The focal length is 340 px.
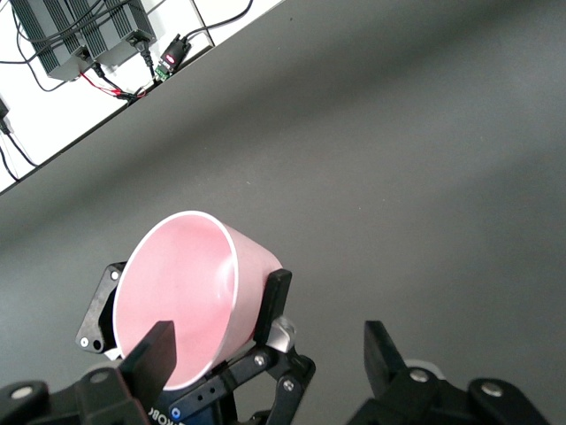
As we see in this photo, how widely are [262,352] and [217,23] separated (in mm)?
617

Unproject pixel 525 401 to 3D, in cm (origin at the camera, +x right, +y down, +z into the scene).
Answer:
(6.6, 5.2, 9.4)

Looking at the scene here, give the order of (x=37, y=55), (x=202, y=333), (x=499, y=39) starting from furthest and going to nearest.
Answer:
(x=37, y=55)
(x=499, y=39)
(x=202, y=333)

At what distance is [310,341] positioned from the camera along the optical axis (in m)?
0.663

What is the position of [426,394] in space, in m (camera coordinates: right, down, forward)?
(0.041, 0.052, 0.098)

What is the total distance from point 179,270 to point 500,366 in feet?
1.980

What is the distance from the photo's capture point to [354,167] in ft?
1.915

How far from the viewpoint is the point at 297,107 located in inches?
23.39

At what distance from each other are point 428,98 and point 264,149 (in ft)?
0.932

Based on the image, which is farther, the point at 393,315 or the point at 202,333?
the point at 393,315

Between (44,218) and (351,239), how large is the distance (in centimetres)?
72.9

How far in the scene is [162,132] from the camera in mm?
681

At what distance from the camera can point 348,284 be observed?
2.038ft

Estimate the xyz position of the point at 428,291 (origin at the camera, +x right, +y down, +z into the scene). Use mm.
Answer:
(244, 133, 583)

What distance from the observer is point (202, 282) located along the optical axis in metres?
0.210

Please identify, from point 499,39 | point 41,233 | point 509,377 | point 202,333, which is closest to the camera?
point 202,333

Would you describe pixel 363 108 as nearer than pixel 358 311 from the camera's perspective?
Yes

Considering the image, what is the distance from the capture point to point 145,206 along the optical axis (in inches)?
28.46

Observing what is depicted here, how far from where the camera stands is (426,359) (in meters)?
0.603

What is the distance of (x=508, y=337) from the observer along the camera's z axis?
558 millimetres

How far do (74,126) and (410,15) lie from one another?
2.293 feet

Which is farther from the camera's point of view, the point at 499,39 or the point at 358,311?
the point at 358,311

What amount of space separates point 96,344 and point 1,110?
866 mm
